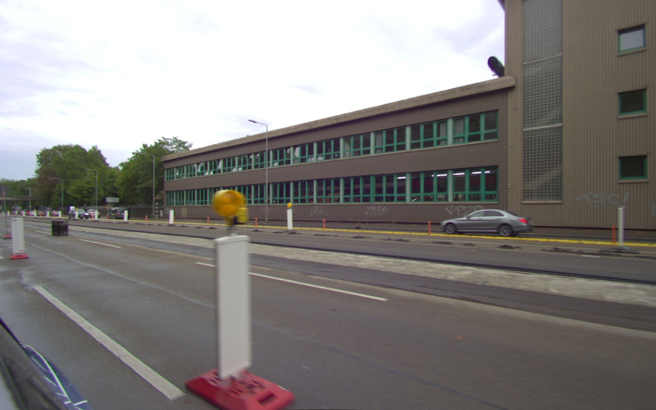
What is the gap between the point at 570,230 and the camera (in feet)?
68.7

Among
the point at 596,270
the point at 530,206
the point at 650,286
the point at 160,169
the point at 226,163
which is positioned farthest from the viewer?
the point at 160,169

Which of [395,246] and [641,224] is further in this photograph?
[641,224]

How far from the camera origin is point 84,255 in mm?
11720

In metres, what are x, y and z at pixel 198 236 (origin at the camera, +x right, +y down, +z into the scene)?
(-6.68, 1.71, 18.31)

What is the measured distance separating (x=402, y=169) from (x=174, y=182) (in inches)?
1679

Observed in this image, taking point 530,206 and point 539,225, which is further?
point 530,206

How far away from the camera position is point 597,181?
20.4m

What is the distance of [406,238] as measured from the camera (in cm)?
1495

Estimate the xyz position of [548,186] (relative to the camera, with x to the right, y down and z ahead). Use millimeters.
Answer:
(14678, -1125, 22184)

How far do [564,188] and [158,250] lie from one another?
23.3 m

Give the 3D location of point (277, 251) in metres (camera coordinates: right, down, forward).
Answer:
(-1.60, 1.64, 11.93)

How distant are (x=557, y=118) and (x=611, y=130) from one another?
2.91 meters

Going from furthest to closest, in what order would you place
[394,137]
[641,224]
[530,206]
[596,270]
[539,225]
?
[394,137] > [530,206] > [641,224] > [539,225] > [596,270]

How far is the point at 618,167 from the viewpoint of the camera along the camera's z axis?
19784 millimetres

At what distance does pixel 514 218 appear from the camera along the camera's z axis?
17269mm

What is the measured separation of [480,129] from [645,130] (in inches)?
351

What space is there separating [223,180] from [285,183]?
12612mm

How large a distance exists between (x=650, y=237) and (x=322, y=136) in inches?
1018

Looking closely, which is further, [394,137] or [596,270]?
[394,137]

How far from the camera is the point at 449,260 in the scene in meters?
8.86

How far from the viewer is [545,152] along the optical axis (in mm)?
22334

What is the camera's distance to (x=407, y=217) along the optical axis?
28.6 meters
